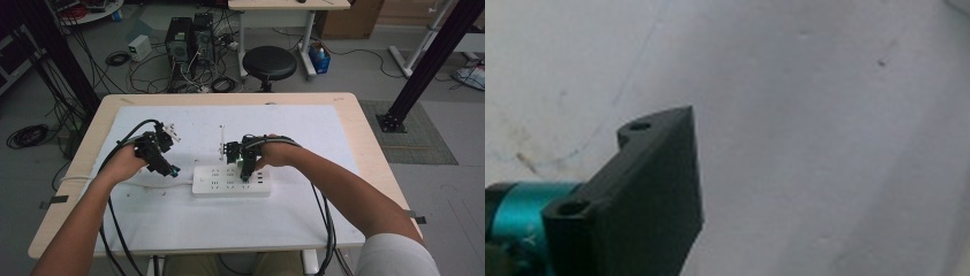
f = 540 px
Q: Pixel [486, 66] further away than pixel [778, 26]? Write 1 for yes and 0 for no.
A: 1
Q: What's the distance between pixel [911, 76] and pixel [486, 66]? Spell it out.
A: fifteen centimetres
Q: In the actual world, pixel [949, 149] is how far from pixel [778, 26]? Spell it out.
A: seven centimetres
